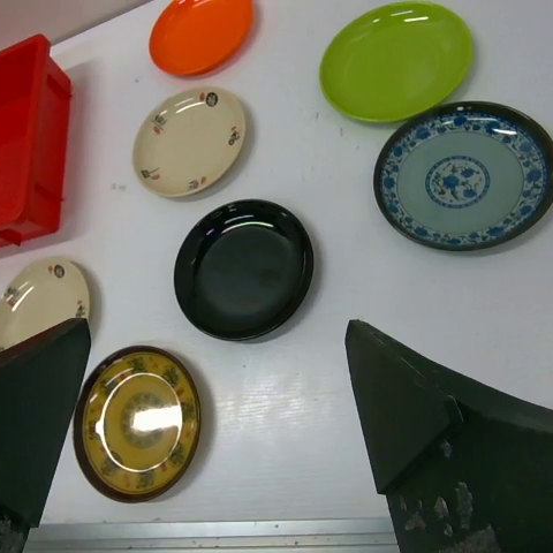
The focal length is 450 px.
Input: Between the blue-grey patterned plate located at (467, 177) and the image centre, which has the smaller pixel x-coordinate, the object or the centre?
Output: the centre
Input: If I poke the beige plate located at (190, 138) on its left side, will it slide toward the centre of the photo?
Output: yes
